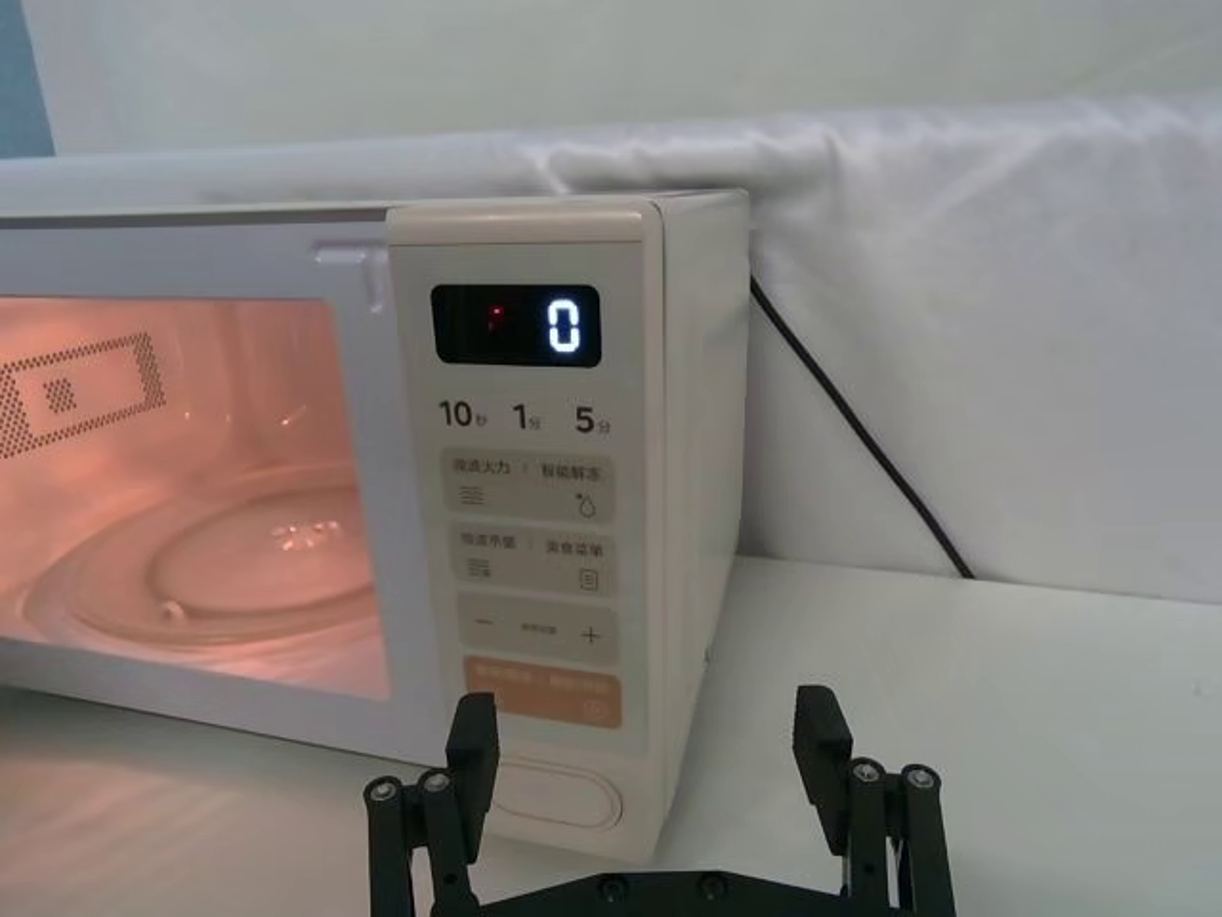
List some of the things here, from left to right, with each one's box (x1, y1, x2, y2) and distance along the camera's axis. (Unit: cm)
white microwave oven: [0, 191, 748, 860]; 57.8 cm
white cloth: [0, 99, 1222, 602]; 44.2 cm
glass turntable plate: [25, 468, 376, 648]; 45.6 cm

